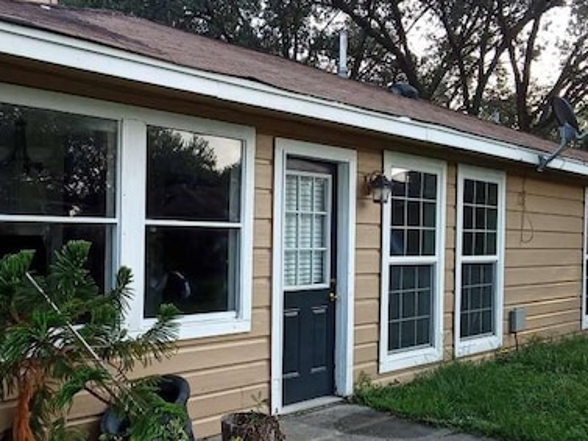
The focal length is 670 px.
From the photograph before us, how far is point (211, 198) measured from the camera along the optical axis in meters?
4.35

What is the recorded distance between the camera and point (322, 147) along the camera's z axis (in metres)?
5.18

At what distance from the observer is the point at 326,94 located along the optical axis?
5088mm

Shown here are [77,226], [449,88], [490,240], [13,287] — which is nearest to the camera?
[13,287]

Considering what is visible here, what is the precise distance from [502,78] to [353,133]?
14628 mm

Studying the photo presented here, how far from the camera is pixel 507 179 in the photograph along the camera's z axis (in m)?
7.33

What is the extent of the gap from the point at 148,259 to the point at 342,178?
2.01m

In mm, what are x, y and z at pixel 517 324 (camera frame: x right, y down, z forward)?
(2377, 1124, 7363)

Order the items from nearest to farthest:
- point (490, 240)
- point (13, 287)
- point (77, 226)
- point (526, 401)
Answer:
point (13, 287) → point (77, 226) → point (526, 401) → point (490, 240)

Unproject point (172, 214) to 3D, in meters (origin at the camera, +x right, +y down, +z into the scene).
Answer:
(-0.75, -0.04, 4.09)

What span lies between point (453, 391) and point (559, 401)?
2.53 ft

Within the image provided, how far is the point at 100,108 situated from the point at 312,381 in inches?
108

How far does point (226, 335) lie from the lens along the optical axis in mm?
4421

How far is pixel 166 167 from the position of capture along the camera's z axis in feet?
13.2

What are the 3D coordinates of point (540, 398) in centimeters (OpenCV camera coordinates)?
(188, 136, 525)

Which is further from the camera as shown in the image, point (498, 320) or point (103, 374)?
point (498, 320)

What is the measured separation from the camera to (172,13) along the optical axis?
14.4 m

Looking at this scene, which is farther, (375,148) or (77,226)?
(375,148)

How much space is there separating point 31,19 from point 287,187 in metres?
2.19

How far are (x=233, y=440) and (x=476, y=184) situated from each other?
424 cm

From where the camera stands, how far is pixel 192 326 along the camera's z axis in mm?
4195

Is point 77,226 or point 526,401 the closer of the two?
point 77,226

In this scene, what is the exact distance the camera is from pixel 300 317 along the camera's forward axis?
5131mm
